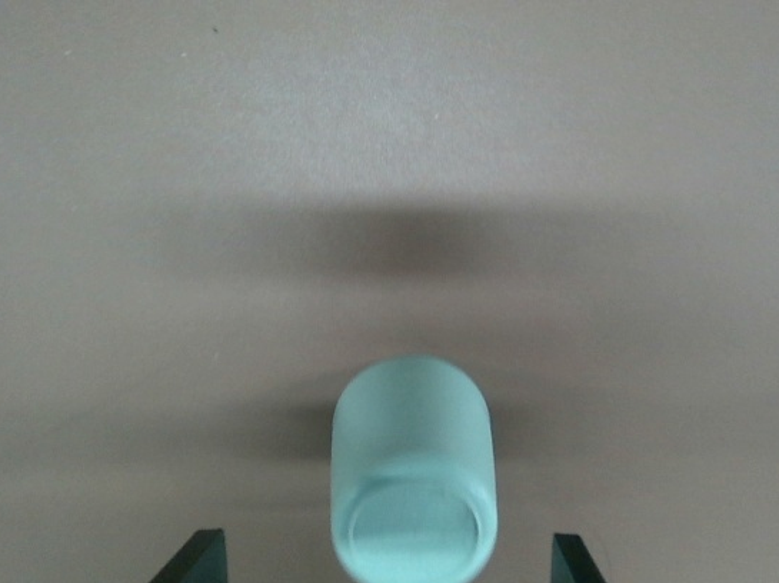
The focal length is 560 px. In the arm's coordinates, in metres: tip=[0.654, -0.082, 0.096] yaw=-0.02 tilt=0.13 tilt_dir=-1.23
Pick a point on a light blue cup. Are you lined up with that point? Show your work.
Light blue cup: pixel (413, 453)
Spot straight below the gripper: (394, 514)
Offset right in the image ≈ 0.007 m
Offset up in the image ≈ 0.017 m
Image right, in the arm's axes = (cos(yaw), sin(yaw)) = (cos(-0.02), sin(-0.02)) = (1.000, -0.020)
Image up, in the arm's axes = (-sin(yaw), cos(yaw)) = (0.020, 1.000)
Move = offset right × image right + offset up × image up = 0.007 × (1.000, -0.020) + 0.017 × (0.020, 1.000) = (0.007, 0.017) m
Target = tip + move = (0.654, -0.082) + (0.007, 0.017) = (0.661, -0.065) m
Distance to move = √(0.007² + 0.017²) = 0.018 m
Lined up (within 0.02 m)? 0.018 < 0.02, so yes
